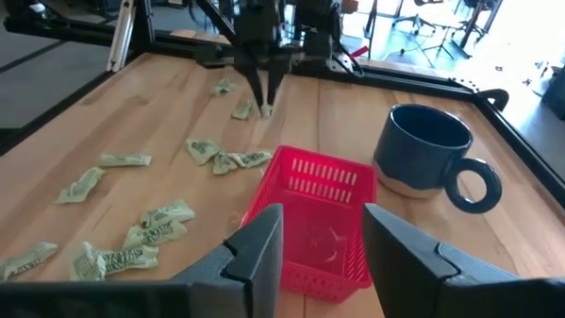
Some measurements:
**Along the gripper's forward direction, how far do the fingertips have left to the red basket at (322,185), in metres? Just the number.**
0.234

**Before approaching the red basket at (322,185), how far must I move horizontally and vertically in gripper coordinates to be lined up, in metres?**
right by 0.014, then down by 0.090

